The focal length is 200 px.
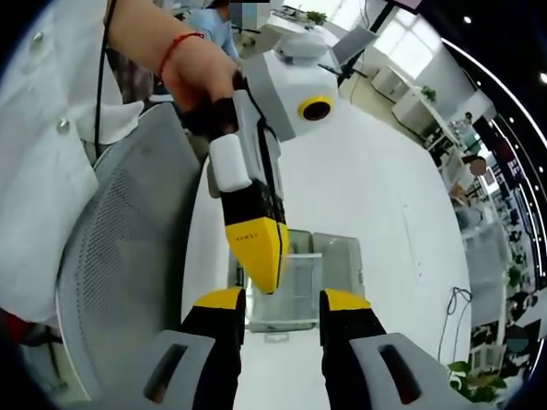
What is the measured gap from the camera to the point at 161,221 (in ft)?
0.853

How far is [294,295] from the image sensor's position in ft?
0.994

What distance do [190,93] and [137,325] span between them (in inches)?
10.31

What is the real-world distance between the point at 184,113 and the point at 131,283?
0.677 feet

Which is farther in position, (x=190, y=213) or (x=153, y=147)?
(x=190, y=213)

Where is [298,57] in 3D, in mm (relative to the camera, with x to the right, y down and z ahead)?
(17, -107, 111)

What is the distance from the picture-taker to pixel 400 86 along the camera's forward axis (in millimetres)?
3217

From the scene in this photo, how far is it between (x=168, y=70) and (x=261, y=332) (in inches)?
12.32

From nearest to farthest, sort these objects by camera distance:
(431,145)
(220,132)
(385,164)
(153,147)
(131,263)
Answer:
(220,132), (131,263), (153,147), (385,164), (431,145)

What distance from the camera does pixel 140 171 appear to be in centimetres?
20.5

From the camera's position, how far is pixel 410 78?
329.5cm

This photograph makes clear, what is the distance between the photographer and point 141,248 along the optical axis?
0.694 feet

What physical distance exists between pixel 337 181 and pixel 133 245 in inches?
17.42

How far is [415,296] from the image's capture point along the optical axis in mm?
386

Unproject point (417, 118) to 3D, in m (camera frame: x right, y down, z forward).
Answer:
(2.818, -1.726, 2.777)

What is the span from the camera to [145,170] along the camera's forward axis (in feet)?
0.700

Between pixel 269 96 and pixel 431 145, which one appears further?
pixel 431 145

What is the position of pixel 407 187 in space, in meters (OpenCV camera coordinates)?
(0.491, -0.062, 0.592)

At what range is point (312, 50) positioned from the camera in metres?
0.108

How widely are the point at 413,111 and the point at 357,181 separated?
3.696 metres

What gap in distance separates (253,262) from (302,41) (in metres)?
0.156

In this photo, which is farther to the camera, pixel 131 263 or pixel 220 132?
pixel 131 263

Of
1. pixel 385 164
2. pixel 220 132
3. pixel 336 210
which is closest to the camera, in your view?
pixel 220 132
